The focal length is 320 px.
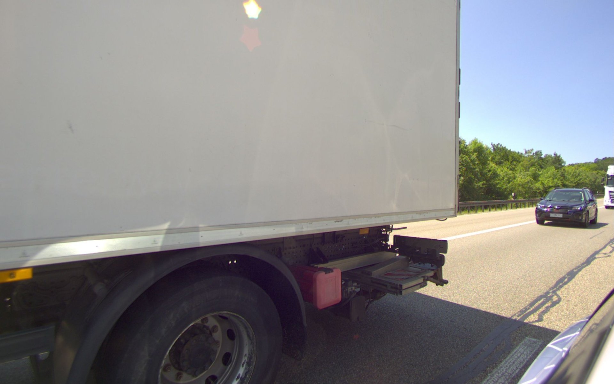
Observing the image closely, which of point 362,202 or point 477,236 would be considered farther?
point 477,236

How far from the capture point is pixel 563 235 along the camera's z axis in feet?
35.8

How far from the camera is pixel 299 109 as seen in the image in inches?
83.9

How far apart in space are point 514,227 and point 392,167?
12532 mm

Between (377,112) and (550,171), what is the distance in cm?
8919

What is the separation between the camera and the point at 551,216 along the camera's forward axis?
14.1 m

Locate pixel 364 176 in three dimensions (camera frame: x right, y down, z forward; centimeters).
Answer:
(51, -9, 261)

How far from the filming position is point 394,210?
9.23 feet

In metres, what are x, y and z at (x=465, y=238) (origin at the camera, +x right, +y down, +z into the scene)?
(5.08, 1.50, 9.93)

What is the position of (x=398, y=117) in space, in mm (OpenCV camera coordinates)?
(875, -625, 2909)

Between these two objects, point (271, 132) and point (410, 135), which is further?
point (410, 135)

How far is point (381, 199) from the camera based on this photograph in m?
2.73

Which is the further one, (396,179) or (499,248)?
(499,248)

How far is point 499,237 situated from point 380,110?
31.6 ft

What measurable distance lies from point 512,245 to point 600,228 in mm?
7772

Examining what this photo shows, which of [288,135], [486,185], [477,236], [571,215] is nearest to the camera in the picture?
[288,135]

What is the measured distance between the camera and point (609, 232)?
1170 cm

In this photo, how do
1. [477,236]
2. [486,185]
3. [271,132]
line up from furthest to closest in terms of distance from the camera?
[486,185] > [477,236] > [271,132]

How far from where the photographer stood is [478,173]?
36423 millimetres

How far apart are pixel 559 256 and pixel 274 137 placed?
8.36 m

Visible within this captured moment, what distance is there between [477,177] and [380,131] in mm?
41910

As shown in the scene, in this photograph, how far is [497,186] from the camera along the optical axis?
43.6 m

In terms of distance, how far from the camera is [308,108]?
220cm
